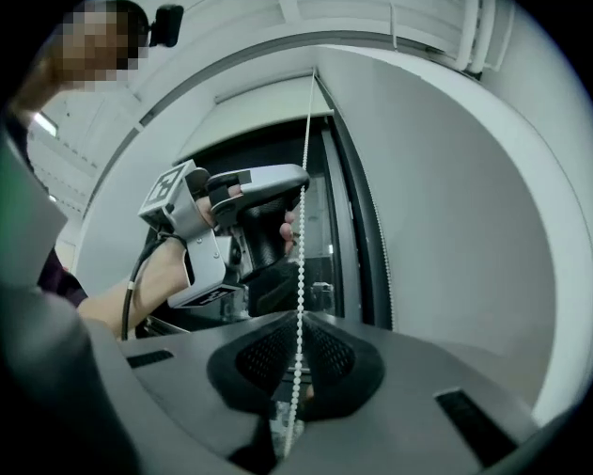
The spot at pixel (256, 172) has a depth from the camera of 5.5 in.
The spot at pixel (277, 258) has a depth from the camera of 6.5 in.
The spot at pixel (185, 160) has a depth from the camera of 21.1 in.
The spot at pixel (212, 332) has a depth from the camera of 2.4 in.
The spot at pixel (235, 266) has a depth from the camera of 5.4 in.
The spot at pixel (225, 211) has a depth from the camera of 5.5 in.
